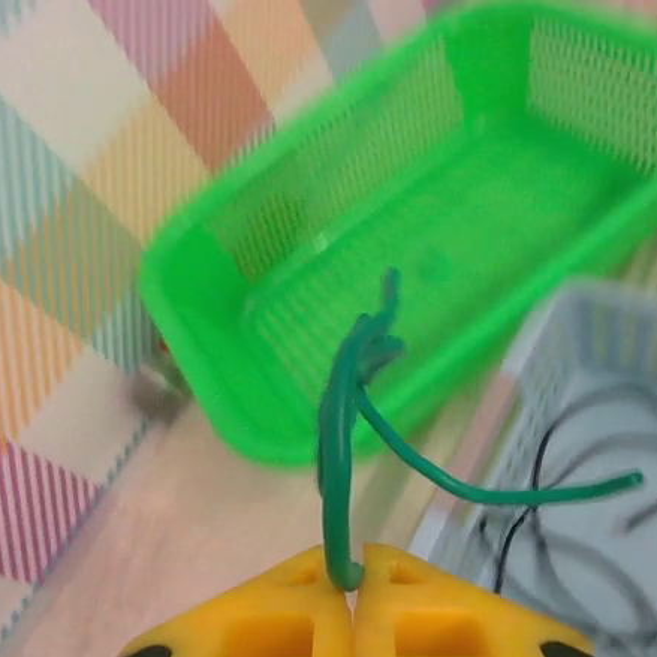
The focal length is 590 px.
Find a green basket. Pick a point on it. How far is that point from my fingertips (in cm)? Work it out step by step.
Where the fingertips would meet: pixel (352, 583), depth ≈ 9.3 cm
Green basket: pixel (497, 160), depth ≈ 50.1 cm
Ahead = object depth - fingertip depth = 50.1 - 9.3 = 40.8 cm
Right of the fingertips ≈ 12.7 cm
Down from the fingertips ≈ -20.6 cm
Straight-line distance = sqrt(ahead^2 + right^2 + down^2) = sqrt(40.8^2 + 12.7^2 + (-20.6)^2) = 47.4 cm
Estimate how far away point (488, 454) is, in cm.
30.0
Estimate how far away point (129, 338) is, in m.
0.475
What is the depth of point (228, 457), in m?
0.443
